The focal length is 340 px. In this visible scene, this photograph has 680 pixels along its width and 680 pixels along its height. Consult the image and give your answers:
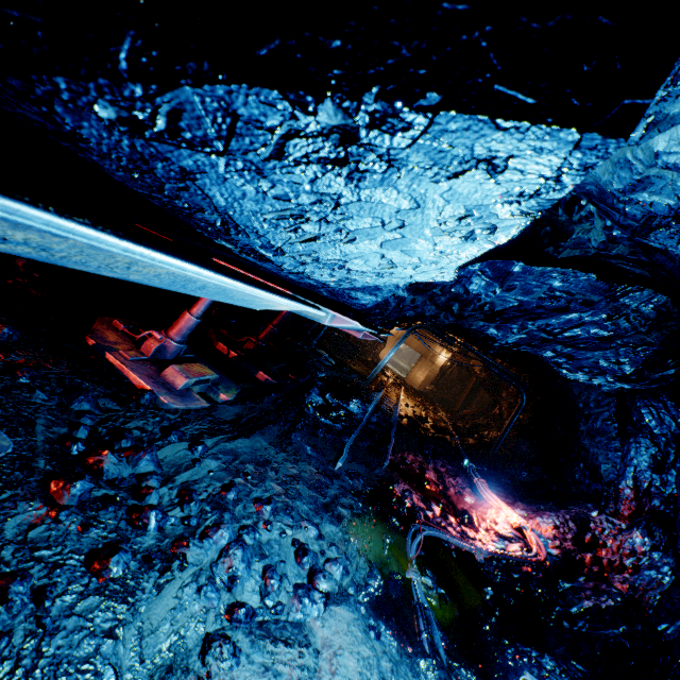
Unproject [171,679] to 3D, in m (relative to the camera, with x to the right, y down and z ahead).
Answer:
(-0.97, 1.96, 1.96)

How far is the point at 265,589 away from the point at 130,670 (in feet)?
3.82

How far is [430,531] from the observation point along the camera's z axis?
18.3ft

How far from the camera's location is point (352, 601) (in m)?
3.31

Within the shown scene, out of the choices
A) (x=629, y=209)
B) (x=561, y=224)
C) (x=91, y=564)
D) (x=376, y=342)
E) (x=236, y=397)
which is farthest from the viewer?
(x=376, y=342)

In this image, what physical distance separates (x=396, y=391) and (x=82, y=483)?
638 inches

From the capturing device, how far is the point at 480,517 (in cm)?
707

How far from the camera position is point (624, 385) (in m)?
4.75

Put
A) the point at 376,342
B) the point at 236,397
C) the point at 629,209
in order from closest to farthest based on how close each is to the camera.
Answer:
1. the point at 629,209
2. the point at 236,397
3. the point at 376,342

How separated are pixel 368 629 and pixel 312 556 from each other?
79 centimetres

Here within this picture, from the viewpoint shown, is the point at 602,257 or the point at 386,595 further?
the point at 602,257

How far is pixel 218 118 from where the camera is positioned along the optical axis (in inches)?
21.0

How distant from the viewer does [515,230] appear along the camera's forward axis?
0.98 meters

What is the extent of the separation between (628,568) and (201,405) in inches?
284

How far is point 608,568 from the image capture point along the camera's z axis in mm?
5863

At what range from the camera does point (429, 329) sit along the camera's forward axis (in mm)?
13102

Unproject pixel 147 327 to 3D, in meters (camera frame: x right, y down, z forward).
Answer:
(-3.21, -0.20, 5.67)

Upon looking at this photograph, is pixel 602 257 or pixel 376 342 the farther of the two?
pixel 376 342

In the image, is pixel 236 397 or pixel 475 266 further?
pixel 236 397

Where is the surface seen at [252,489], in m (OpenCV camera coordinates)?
(-1.00, 1.71, 3.90)

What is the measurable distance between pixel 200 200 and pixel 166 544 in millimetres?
2884

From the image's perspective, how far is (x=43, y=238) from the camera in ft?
2.10

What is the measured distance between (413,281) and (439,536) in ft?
18.0
